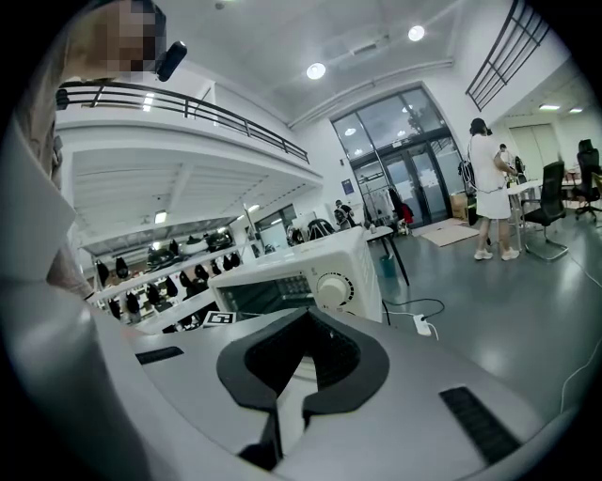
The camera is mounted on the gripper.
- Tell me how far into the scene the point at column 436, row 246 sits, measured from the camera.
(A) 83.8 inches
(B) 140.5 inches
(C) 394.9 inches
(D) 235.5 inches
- A
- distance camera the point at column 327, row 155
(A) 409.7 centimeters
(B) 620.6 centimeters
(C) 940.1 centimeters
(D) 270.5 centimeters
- A
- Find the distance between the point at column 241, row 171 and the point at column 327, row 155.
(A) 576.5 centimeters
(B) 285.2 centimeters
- B
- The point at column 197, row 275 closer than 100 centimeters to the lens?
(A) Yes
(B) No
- B
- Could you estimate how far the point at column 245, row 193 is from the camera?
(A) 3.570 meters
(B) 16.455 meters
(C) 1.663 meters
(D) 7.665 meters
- A
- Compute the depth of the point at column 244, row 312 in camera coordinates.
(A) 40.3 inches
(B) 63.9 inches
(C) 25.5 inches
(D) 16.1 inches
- D
